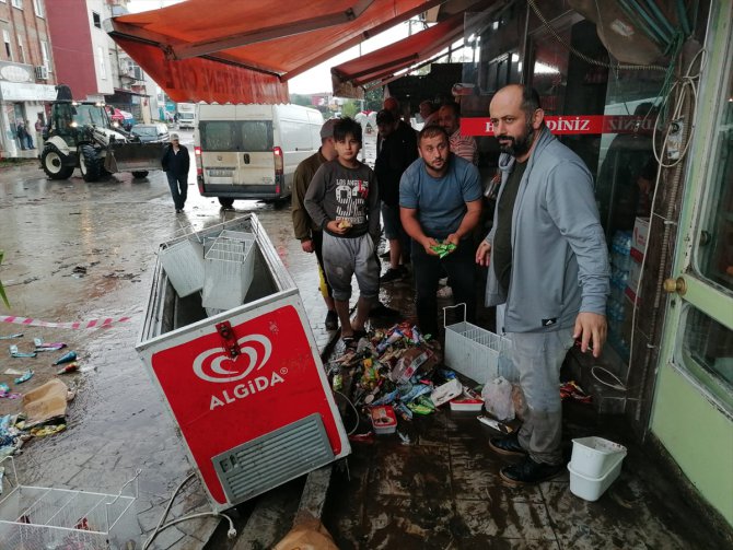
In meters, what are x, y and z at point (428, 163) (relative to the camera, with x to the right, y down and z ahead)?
(0.47, -0.85, 3.74)

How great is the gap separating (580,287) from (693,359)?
0.78 m

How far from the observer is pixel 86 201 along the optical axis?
46.5ft

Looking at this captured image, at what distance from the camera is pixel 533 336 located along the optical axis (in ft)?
8.40

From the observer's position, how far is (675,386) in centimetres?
263

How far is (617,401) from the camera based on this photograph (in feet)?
10.8

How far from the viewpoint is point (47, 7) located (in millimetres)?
35625

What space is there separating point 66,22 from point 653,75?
148ft

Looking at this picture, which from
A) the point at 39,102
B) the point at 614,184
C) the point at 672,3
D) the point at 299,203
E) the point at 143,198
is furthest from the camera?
the point at 39,102

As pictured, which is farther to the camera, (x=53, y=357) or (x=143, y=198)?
(x=143, y=198)

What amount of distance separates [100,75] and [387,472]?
4453 centimetres

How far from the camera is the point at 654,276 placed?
9.31 ft

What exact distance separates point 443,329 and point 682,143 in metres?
2.80

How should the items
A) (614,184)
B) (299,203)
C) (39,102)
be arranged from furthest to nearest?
1. (39,102)
2. (299,203)
3. (614,184)

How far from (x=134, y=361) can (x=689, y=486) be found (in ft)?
14.6

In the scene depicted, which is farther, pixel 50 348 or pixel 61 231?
pixel 61 231

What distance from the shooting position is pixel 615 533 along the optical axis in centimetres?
241

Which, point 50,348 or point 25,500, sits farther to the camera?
point 50,348

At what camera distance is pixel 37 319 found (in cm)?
572

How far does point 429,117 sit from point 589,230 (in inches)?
205

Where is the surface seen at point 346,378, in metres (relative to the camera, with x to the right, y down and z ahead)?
(-0.16, 0.82, 3.86)

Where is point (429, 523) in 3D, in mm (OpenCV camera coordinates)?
(323, 1276, 2523)

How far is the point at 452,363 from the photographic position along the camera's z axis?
13.1 feet
